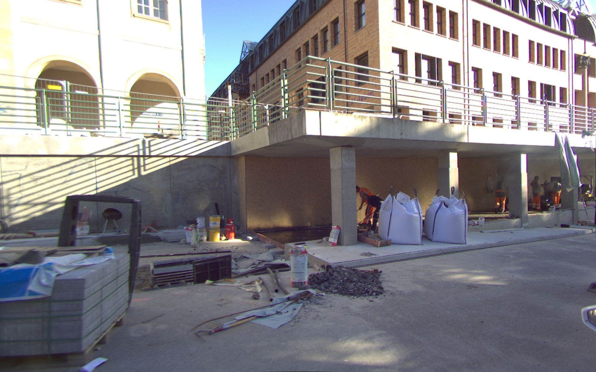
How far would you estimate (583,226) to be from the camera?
11.6m

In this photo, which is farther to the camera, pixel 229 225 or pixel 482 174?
pixel 482 174

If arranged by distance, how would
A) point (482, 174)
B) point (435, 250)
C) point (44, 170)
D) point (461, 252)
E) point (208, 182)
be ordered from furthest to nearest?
point (482, 174) → point (208, 182) → point (44, 170) → point (435, 250) → point (461, 252)

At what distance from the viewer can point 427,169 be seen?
1496cm

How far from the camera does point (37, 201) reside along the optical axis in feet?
26.7

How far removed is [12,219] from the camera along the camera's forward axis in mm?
7878

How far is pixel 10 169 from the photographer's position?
7842mm

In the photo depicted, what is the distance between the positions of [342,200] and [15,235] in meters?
8.15

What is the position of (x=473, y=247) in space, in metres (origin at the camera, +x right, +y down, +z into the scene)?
(4.23, 1.40, 7.46)

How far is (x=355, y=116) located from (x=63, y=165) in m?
7.95

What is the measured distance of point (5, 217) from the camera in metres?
7.82

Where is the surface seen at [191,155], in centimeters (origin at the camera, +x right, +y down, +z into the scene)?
(-361, -105, 1018)

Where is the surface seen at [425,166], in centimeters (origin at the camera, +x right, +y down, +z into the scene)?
(611, -103, 1496)

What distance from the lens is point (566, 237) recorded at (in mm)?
9163

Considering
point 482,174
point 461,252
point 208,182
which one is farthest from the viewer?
point 482,174

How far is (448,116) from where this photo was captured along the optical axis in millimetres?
9083

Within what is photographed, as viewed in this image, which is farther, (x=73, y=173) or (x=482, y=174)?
(x=482, y=174)

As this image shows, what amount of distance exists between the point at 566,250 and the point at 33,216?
13604 millimetres

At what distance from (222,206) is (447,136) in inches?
295

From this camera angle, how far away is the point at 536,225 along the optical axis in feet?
38.2

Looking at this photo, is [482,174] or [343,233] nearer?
[343,233]

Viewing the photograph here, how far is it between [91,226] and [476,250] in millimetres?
10136

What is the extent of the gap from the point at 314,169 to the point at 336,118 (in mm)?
5080
